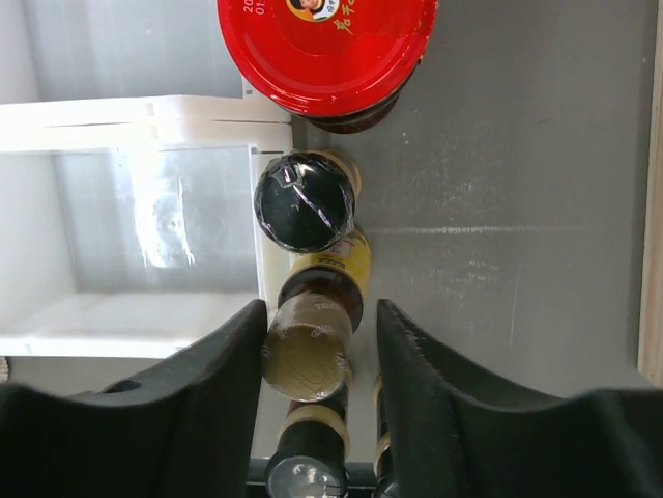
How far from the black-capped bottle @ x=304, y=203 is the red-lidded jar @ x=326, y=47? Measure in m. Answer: approx 0.059 metres
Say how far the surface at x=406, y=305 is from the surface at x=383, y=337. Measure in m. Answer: Best guess: 0.153 metres.
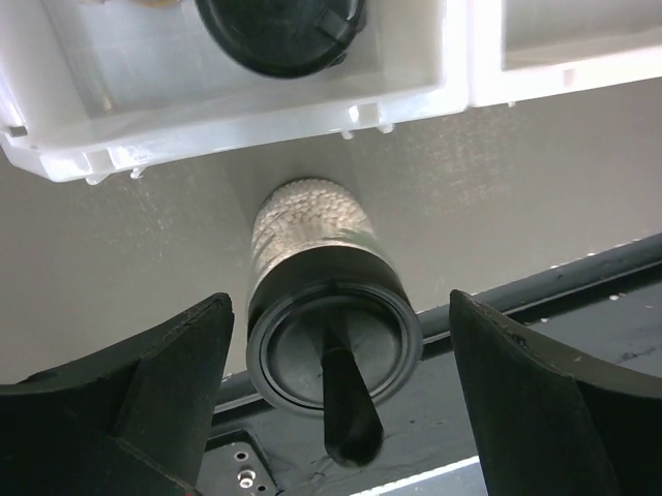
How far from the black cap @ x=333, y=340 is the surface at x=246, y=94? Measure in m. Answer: approx 0.130 metres
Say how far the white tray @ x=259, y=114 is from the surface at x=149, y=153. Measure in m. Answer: Best guess: 0.038 metres.
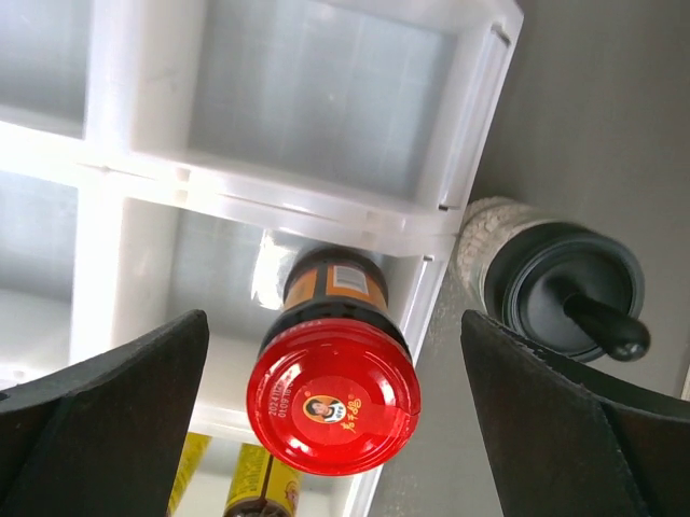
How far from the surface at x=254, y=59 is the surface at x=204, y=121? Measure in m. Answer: approx 0.048 metres
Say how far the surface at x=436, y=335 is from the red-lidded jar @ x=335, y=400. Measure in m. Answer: Best guess: 0.162 metres.
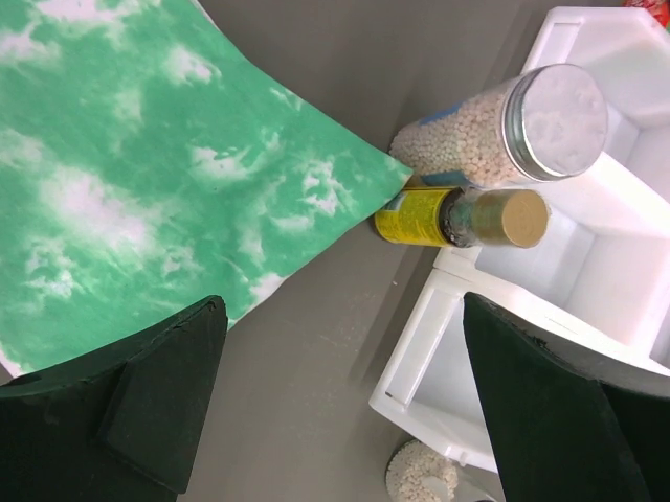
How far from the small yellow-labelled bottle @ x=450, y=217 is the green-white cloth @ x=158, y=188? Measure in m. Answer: approx 0.180 metres
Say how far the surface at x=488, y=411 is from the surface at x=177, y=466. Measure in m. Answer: Best guess: 0.090 metres.
